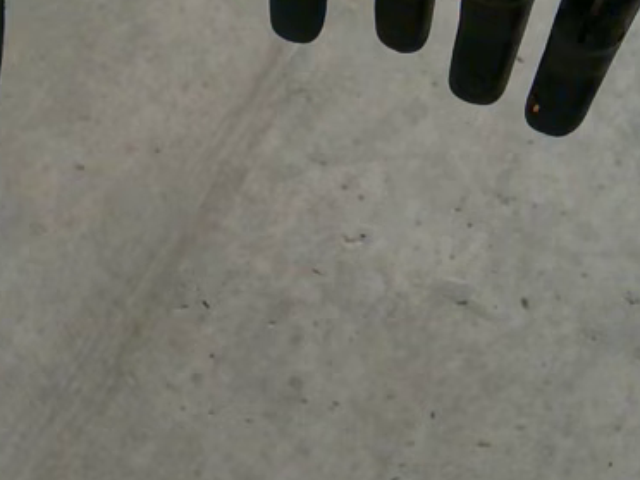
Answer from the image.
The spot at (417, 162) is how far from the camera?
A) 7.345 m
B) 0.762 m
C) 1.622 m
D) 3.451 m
B)
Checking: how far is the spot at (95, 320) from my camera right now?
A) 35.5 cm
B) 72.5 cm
B)
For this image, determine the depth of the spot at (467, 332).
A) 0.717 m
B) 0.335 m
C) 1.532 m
A)
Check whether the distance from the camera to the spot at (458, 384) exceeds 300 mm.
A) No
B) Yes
B)
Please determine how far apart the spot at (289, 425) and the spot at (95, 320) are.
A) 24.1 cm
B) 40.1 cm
A)
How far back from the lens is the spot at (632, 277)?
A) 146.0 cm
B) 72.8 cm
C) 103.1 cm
B)
